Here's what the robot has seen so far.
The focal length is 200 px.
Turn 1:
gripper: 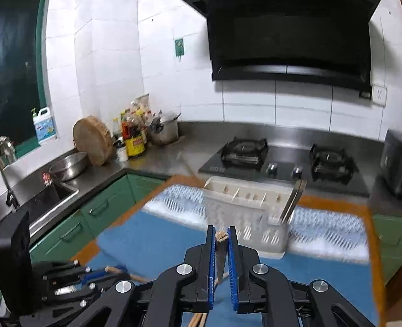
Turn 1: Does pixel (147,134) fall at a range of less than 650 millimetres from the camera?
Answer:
no
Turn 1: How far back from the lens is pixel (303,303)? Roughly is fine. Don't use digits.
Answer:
fifty-two millimetres
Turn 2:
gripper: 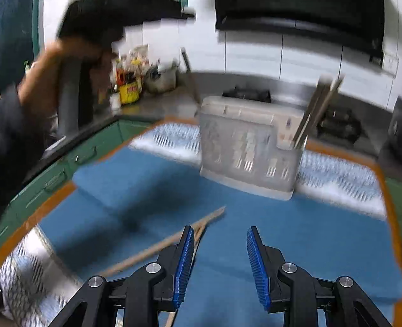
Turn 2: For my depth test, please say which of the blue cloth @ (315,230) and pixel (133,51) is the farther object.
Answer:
pixel (133,51)
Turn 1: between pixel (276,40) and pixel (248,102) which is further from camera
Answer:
pixel (248,102)
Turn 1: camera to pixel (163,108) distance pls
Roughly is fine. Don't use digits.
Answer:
one thousand four hundred two millimetres
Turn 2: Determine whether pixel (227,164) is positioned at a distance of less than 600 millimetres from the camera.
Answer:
yes
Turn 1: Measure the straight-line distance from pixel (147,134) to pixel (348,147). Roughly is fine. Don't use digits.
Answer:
one thousand two hundred forty-five millimetres
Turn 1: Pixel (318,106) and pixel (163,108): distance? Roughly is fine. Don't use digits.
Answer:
one thousand forty-six millimetres
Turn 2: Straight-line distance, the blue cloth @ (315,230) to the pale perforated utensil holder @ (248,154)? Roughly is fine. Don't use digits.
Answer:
one hundred sixty-nine millimetres
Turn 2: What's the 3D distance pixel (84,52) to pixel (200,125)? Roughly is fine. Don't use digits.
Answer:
two hundred forty millimetres
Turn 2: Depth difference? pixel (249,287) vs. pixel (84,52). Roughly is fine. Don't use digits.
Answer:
seventy-three millimetres
